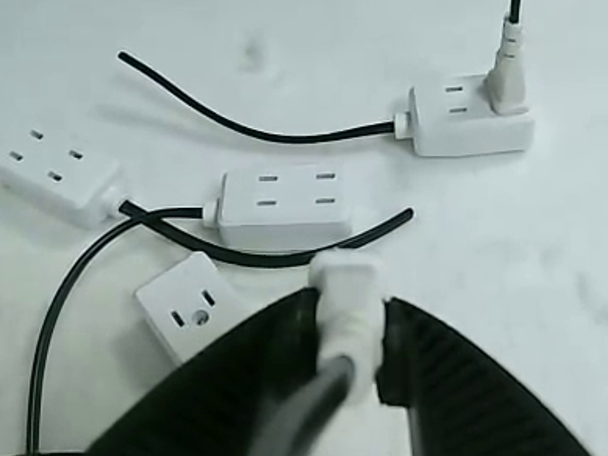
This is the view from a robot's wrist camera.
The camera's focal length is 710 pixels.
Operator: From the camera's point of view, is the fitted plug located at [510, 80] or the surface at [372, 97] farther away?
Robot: The surface at [372, 97]
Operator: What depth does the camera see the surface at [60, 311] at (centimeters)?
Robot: 27.2 centimeters
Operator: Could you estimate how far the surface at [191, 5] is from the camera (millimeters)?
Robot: 364 millimeters
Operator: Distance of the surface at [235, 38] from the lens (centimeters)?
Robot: 34.5 centimeters
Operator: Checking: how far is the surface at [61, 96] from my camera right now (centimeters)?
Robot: 33.8 centimeters
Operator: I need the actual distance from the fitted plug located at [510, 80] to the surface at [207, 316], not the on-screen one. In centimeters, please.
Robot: 14.2 centimeters
